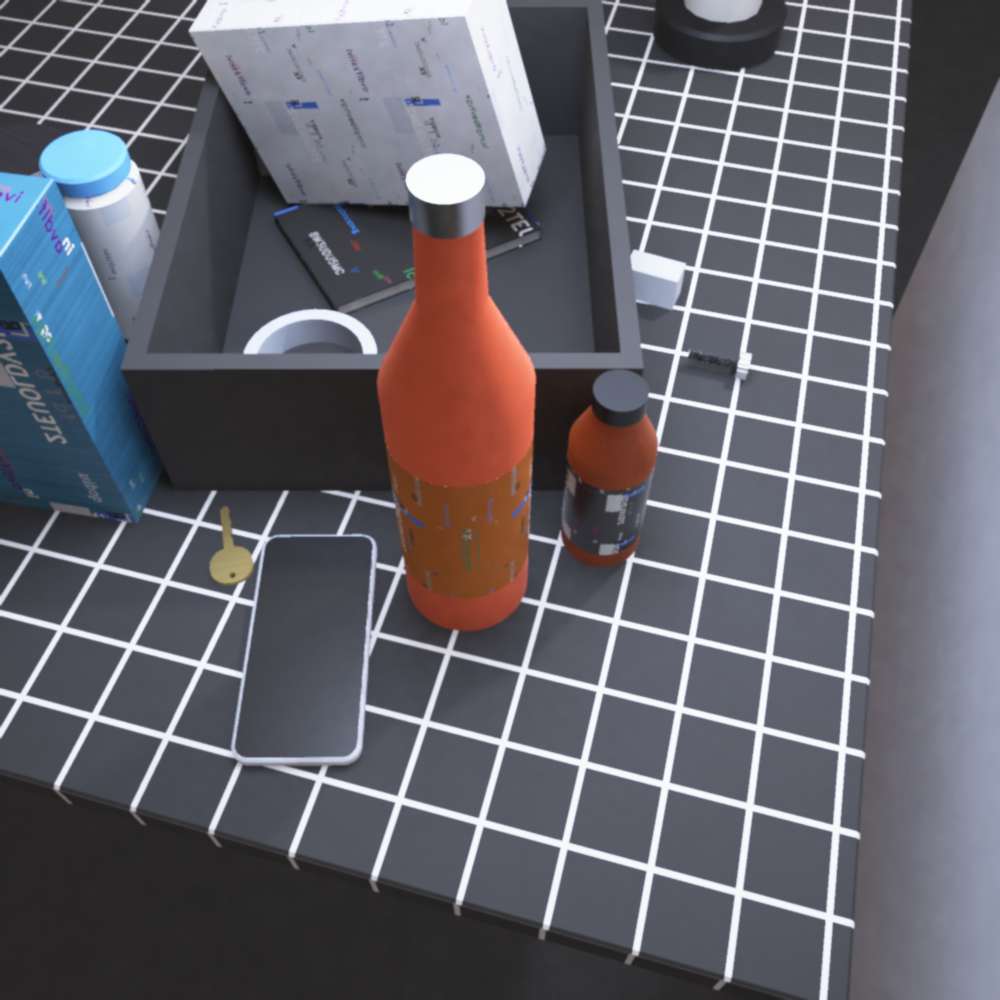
From where this photo was taken, how far away is the bottle at (458, 414)? Answer in centimeters.
45.0 centimeters
Under 30 centimeters from the camera, the bolt at (723, 361)?
no
Of the jar at (106, 214) and pixel (23, 82), which lies nearer to the camera?
the jar at (106, 214)
Tell me if pixel (66, 385) is beyond 100 centimeters from the camera.
no
More than 170 centimeters between the camera and pixel (933, 536)?
no
What's the z-distance of pixel (425, 110) from the camera? Answer in centimeters.
69.3 centimeters
Quick one: depth of pixel (369, 345)? Answer in centimeters.
71.0 centimeters
Quick one: depth of pixel (591, 23)? Answer in centimeters.
78.0 centimeters
